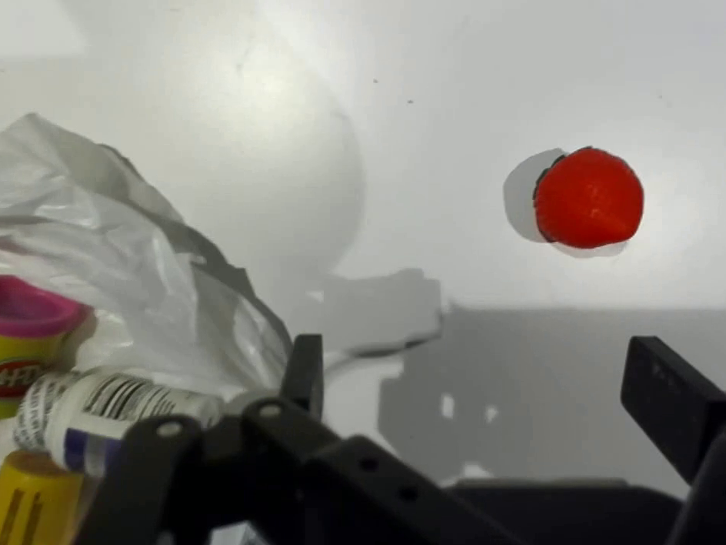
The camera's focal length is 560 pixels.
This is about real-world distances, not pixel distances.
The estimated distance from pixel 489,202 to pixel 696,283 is 111mm.
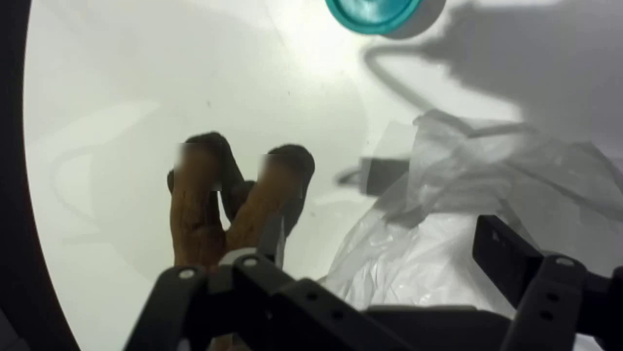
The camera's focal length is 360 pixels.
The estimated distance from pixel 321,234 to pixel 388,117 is 109mm.
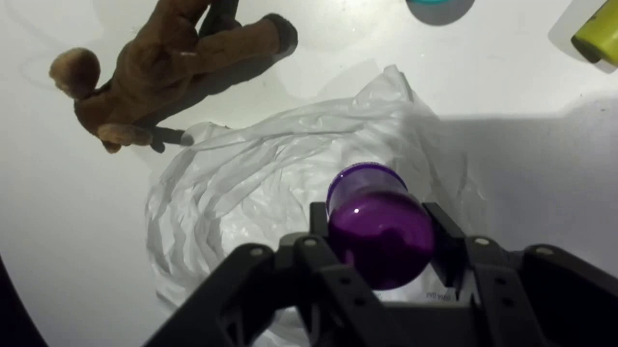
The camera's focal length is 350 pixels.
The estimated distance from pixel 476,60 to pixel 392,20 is 74mm.
